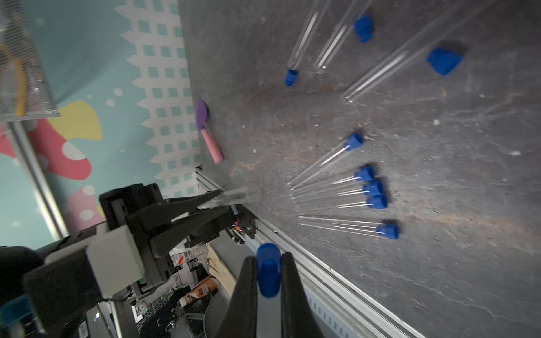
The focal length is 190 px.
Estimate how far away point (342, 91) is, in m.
0.236
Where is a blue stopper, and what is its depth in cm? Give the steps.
Location: (267, 256)
Edge pixels: (268, 242), (268, 297)
Size in pixels = 297 - 242 = 55 px
Physical size ~ 2.3 cm
Depth = focal length * physical size / size in pixels = 190 * 2.3 / 55 = 7.9 cm
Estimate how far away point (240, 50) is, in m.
0.373
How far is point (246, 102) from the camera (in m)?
0.396
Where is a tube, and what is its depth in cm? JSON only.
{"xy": [451, 21], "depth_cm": 15.3}
